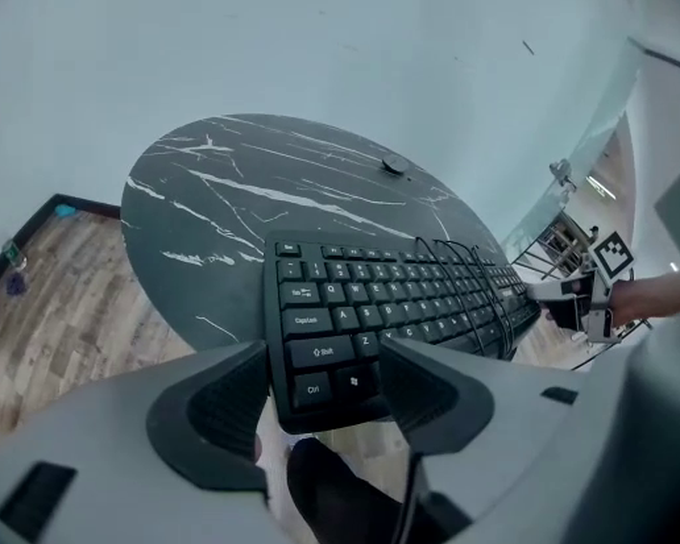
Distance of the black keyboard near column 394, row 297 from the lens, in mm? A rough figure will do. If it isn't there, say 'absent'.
132 millimeters
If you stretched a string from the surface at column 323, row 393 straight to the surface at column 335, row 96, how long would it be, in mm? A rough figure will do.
789 millimeters
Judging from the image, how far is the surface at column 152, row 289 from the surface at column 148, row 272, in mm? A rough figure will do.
18 millimeters
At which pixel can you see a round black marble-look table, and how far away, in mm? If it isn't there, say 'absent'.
column 211, row 203, 187 millimeters
